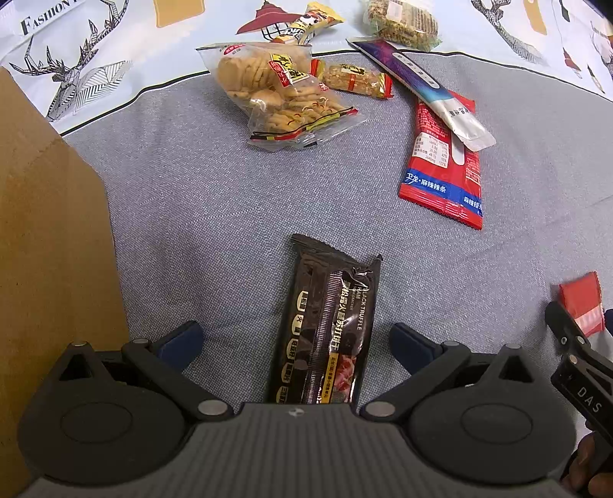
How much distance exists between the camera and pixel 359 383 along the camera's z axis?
0.404 ft

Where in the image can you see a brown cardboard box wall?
[46, 238]

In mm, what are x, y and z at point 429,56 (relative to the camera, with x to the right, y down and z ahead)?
(122, -186, 198)

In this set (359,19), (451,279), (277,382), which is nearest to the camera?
(277,382)

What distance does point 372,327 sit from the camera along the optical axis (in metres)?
0.137

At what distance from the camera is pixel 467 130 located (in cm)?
16.0

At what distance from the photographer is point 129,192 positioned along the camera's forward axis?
0.157m

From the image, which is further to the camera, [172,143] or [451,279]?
[172,143]

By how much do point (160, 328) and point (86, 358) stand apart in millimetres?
66

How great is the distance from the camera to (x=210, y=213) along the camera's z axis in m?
0.152

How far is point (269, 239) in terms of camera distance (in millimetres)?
148

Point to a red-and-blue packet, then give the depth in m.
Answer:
(444, 161), 0.159 m

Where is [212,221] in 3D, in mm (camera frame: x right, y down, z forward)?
(-47, -19, 151)

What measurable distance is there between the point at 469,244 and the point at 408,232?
1.65 inches

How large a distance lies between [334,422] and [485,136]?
0.672 ft

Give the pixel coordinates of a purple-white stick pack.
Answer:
(428, 91)

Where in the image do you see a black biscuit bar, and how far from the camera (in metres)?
[326, 326], 0.127 metres

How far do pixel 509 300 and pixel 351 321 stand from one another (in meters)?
0.106

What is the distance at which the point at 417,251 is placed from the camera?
14.8 centimetres

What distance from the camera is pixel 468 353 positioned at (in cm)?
8.1

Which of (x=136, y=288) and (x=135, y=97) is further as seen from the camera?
(x=135, y=97)
